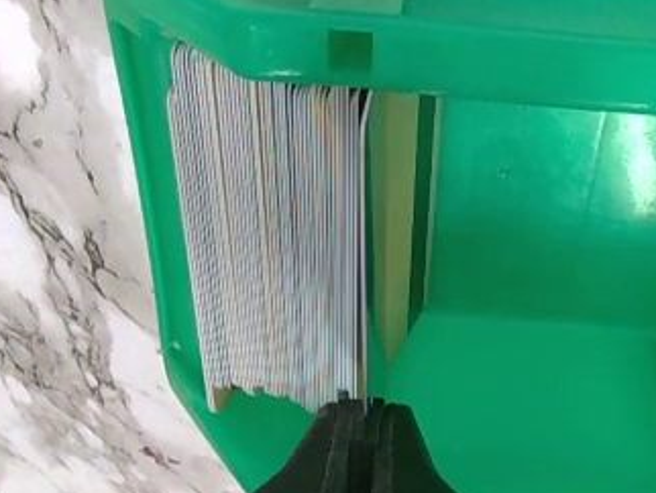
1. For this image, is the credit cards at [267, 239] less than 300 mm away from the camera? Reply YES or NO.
YES.
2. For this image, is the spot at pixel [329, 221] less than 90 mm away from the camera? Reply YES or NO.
NO.
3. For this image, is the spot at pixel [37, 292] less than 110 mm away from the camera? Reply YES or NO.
NO.
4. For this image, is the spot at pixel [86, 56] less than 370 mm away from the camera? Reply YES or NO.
YES.
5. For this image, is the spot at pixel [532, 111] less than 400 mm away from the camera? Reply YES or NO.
YES.
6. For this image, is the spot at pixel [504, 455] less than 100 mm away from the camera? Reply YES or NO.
NO.
